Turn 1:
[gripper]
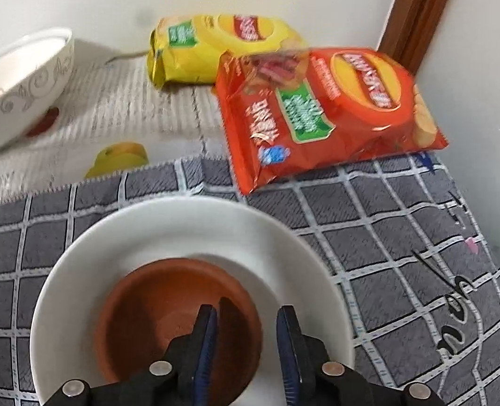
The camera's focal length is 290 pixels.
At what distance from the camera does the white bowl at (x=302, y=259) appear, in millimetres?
113
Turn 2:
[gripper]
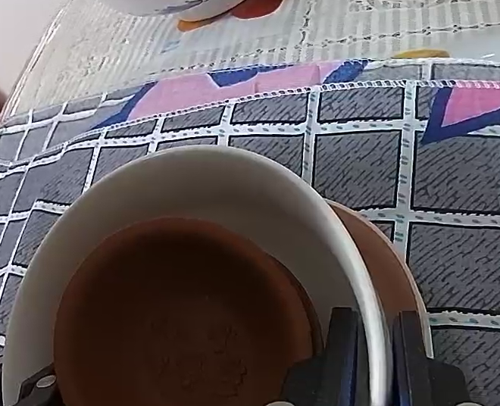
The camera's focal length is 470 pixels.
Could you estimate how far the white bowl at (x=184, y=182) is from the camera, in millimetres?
145
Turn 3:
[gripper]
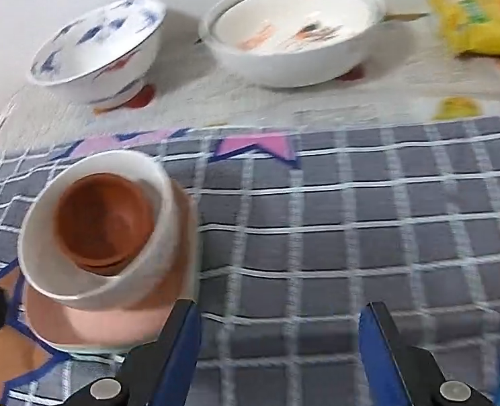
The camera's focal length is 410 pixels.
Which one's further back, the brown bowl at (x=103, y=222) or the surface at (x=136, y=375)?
brown bowl at (x=103, y=222)
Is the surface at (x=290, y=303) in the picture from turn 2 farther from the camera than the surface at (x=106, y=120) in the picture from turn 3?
No.
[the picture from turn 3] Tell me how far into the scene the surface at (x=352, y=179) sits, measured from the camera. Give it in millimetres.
334
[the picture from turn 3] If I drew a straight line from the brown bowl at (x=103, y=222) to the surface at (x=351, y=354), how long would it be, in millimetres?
196
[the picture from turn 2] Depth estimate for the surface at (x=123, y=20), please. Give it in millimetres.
356
